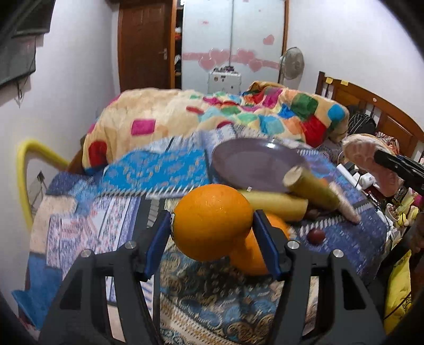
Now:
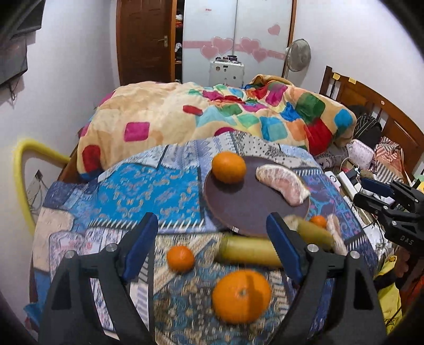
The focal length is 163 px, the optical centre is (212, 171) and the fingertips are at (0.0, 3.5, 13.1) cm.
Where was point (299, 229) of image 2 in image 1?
[303, 180]
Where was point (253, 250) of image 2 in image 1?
[265, 201]
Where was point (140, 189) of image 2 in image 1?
[150, 163]
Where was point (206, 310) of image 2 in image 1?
[220, 268]
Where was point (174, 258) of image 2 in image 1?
[185, 209]
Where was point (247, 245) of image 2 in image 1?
[259, 197]
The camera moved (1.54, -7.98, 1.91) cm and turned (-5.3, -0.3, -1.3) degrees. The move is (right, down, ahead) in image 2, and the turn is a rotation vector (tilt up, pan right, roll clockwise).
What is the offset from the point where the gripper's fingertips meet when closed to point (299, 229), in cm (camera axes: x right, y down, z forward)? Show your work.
Match in image 1: (303, 180)
Lens distortion: too large to triangulate
Depth ≈ 17.0 cm
Right of the camera ≈ 10.6 cm
Down from the camera ≈ 7.1 cm
Offset = (right, down, depth) − fingertips = (10.6, 7.1, 17.0) − (0.0, 3.5, 13.1) = (10.6, 3.6, 3.9) cm
Is that point where the fingertips would close? no
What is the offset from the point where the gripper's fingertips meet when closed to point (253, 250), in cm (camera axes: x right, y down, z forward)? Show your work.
Match in image 1: (265, 201)
Lens distortion: too large to triangulate
Depth ≈ 18.4 cm
Right of the camera ≈ 5.2 cm
Down from the camera ≈ 10.1 cm
Offset = (right, down, depth) − fingertips = (5.2, 10.1, 18.4) − (0.0, 3.5, 13.1) = (5.2, 6.6, 5.3) cm
Is that point where the fingertips would close? no
